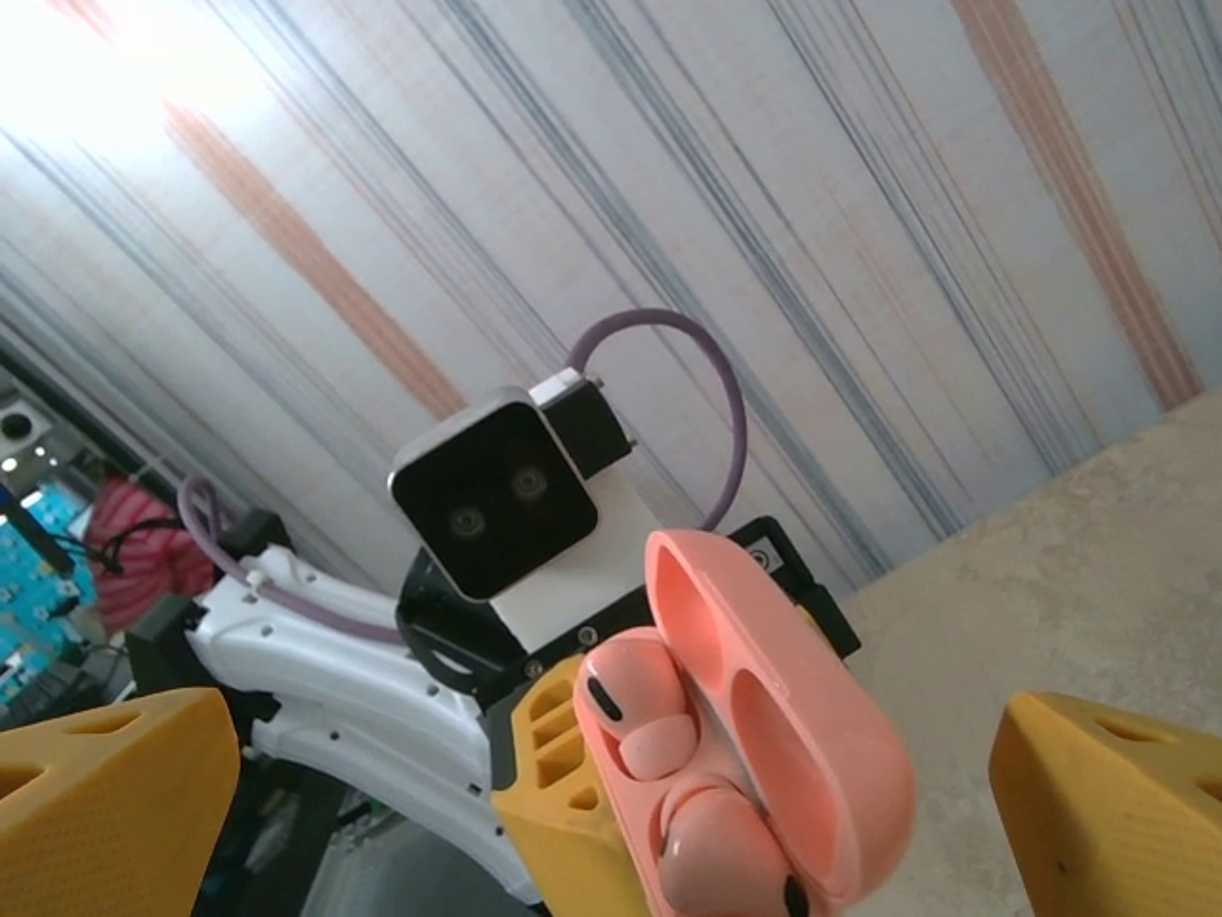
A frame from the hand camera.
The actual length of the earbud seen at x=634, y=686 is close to 21mm.
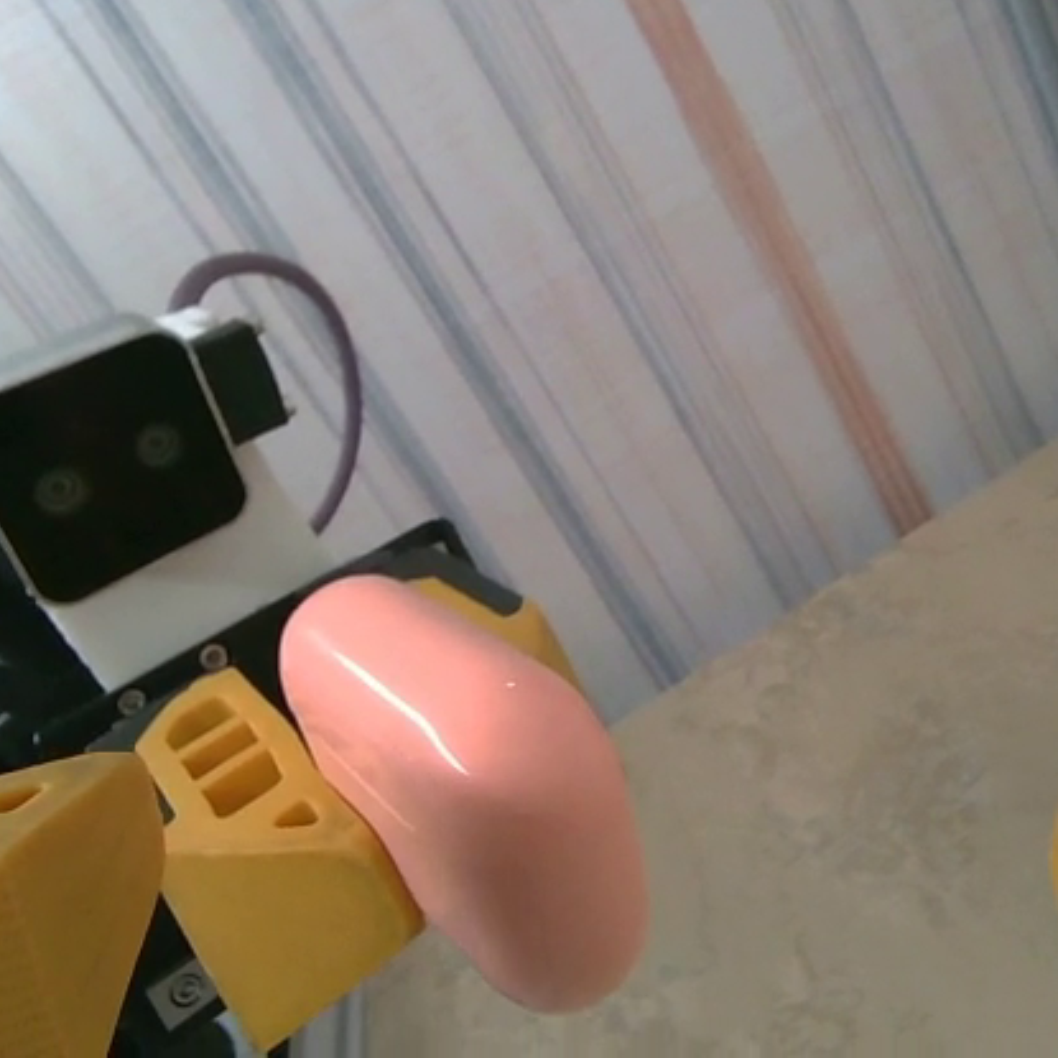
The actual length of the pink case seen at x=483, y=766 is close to 59mm.
